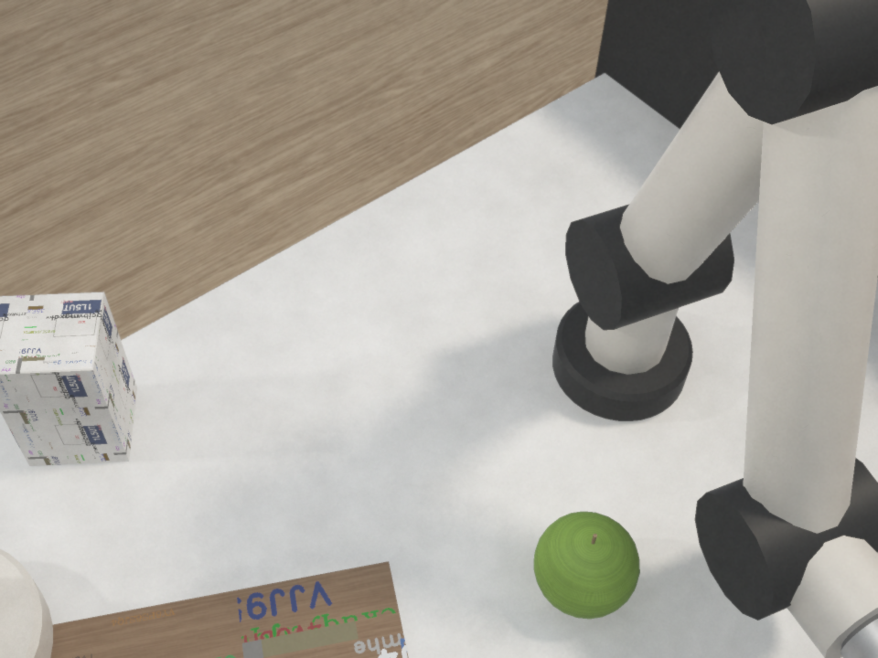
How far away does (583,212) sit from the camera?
37.77 inches

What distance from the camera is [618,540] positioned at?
0.704m

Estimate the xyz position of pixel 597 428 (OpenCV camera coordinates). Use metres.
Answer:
(0.119, 0.074, 0.826)

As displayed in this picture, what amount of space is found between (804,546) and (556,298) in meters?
0.335

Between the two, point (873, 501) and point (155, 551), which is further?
point (155, 551)

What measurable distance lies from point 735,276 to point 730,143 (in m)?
0.369

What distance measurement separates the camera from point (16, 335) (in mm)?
721

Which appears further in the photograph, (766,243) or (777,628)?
(777,628)

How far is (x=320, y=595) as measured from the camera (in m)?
0.738

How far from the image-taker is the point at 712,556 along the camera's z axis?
0.679 metres

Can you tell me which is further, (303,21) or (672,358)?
(303,21)

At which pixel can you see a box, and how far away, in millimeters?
(65, 379), 713 millimeters

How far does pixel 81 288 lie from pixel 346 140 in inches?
25.12

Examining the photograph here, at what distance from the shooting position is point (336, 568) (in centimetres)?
75.2

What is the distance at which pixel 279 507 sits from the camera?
0.780m

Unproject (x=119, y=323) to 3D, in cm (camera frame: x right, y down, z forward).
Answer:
(-59.4, -0.9, 204.7)

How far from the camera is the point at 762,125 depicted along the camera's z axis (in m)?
0.543

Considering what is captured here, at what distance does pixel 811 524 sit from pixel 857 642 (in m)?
0.067
